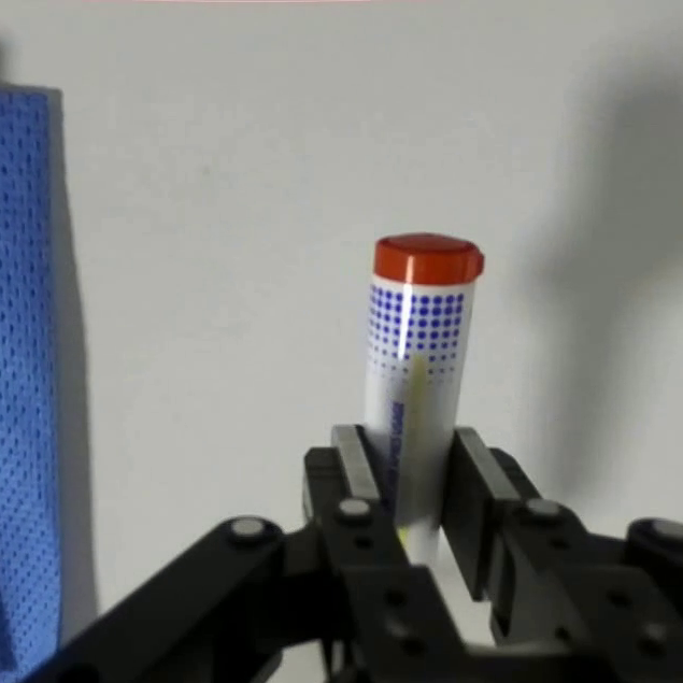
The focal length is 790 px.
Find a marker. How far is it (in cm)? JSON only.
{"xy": [426, 270], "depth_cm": 14.2}
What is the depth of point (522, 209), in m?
0.223
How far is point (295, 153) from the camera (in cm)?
21.0
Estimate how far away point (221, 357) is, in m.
0.230
